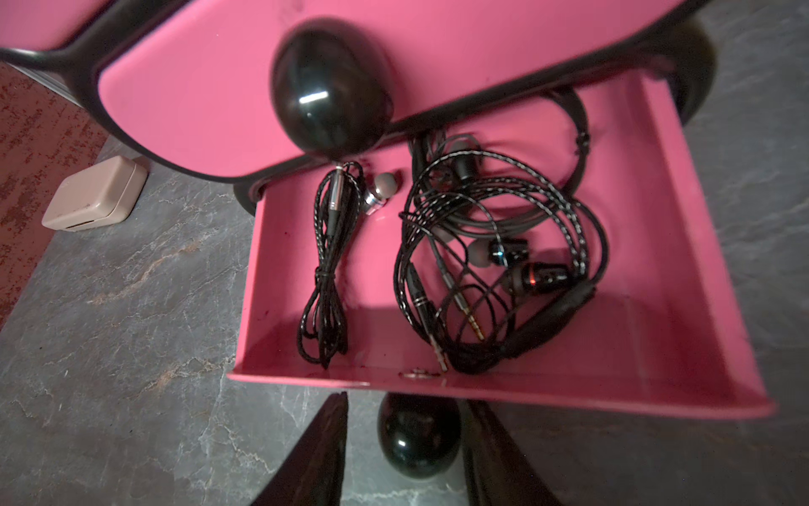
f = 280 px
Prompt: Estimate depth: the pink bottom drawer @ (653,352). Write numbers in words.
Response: eighty-nine millimetres

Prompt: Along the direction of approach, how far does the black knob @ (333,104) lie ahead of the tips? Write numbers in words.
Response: seven millimetres

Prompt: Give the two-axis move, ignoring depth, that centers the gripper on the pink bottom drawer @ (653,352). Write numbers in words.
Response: right seventy-nine millimetres, up twenty-one millimetres

